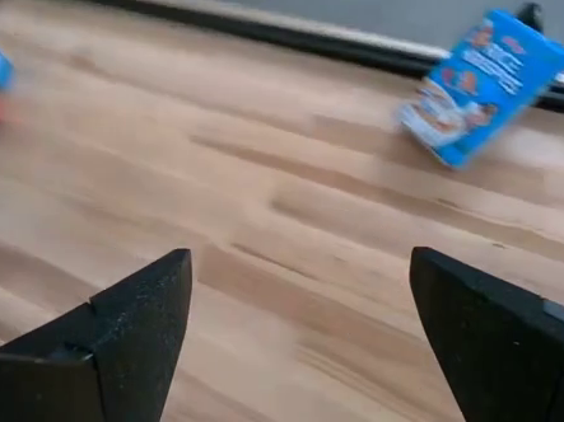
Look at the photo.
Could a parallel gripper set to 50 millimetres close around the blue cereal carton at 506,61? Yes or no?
No
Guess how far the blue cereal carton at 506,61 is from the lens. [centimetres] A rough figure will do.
About 35 centimetres from the camera.
